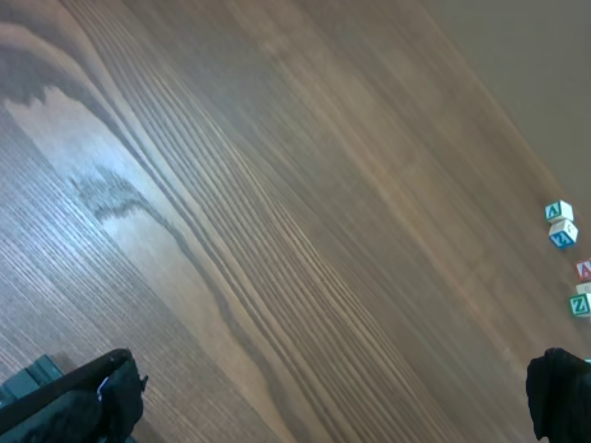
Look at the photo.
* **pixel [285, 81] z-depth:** 20.1 inches
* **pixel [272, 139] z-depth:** 18.5 inches
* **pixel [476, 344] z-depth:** 19.0 inches
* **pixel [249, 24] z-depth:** 20.6 inches
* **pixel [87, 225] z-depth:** 14.1 inches
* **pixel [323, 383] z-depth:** 15.3 inches
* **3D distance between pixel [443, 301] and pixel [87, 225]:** 15.0 inches
